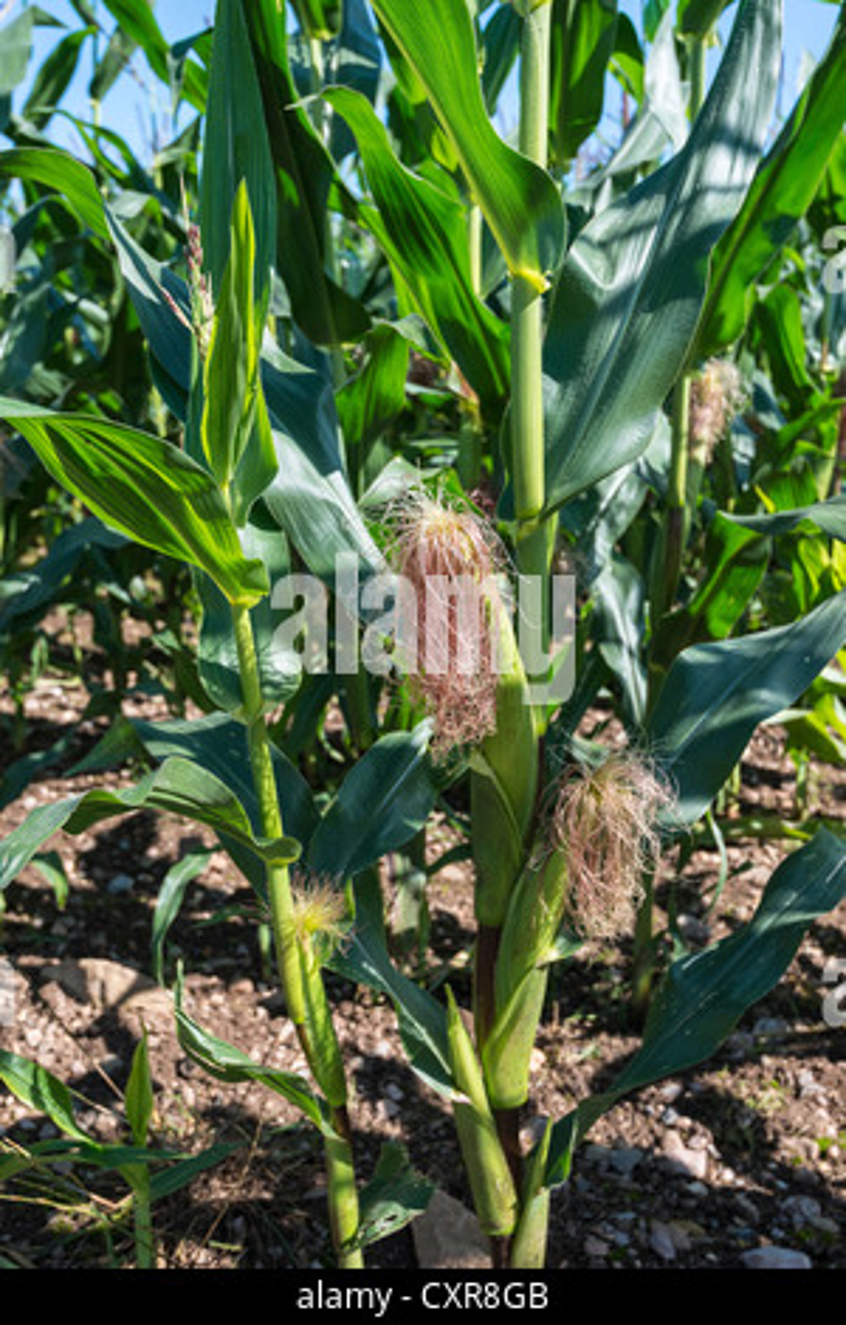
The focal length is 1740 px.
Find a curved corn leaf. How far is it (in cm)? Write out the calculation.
Location: (238, 373)
Edge pixels: (238, 187), (238, 522)
Span in the image = 522 - 187 = 335 px
Actual span ~ 17.7 cm
Depth = focal length * actual span / span in the image = 1740 * 17.7 / 335 = 91.9 cm
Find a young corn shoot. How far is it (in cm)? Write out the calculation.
Location: (283, 903)
Edge pixels: (190, 226), (351, 1267)
Span in the image = sqrt((351 - 190)**2 + (1267 - 226)**2) = 1053 px
Actual span ~ 65.9 cm
Depth = focal length * actual span / span in the image = 1740 * 65.9 / 1053 = 108.9 cm
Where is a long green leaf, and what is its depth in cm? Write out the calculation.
Location: (427, 252)
Edge pixels: (342, 88), (500, 404)
Span in the image = sqrt((500 - 342)**2 + (404 - 88)**2) = 353 px
Actual span ~ 23.2 cm
Depth = focal length * actual span / span in the image = 1740 * 23.2 / 353 = 114.4 cm
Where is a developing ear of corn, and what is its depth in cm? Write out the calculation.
Location: (469, 678)
Edge pixels: (430, 497), (503, 914)
Span in the image = sqrt((503 - 430)**2 + (914 - 497)**2) = 423 px
Actual span ~ 25.2 cm
Depth = focal length * actual span / span in the image = 1740 * 25.2 / 423 = 103.7 cm
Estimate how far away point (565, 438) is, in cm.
107.0
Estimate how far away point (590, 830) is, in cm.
106.2
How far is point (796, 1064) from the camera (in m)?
1.52
